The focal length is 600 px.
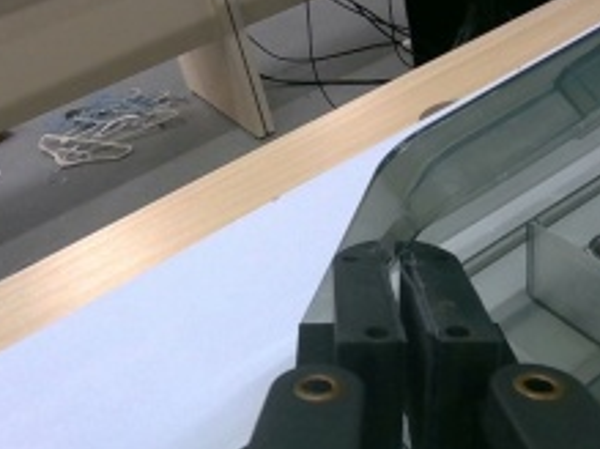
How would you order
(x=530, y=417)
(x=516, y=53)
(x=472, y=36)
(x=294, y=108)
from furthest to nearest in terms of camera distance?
1. (x=294, y=108)
2. (x=472, y=36)
3. (x=516, y=53)
4. (x=530, y=417)

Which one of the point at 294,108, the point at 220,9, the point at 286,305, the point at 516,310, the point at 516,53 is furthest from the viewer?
the point at 294,108

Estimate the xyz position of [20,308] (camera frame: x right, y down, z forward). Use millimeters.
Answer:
(-166, 50, 364)

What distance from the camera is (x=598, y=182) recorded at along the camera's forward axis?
242 millimetres

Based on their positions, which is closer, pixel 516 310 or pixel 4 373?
pixel 516 310

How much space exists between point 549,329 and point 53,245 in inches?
61.33

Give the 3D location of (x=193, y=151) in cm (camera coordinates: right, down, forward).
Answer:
(-31.7, -21.7, 182.8)

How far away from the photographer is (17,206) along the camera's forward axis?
1.799m

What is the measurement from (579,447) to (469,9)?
4.775ft

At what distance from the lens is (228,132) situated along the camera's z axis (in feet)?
6.170

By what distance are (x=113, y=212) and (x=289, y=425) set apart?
5.494 feet

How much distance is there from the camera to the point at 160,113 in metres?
2.074

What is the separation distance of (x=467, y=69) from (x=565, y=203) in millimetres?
261

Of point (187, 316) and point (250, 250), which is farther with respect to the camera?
point (250, 250)

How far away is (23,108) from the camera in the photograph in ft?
4.728

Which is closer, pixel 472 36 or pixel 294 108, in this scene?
pixel 472 36

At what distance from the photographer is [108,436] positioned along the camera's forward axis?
0.812 ft

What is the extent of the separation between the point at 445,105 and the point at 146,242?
23.1 cm

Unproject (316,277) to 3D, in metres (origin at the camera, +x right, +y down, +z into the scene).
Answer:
(0.009, 0.026, 0.292)

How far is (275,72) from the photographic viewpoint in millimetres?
2108

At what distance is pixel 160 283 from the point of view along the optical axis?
318 millimetres

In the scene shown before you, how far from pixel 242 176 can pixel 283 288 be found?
0.485 ft

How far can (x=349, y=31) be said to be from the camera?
2.235 meters
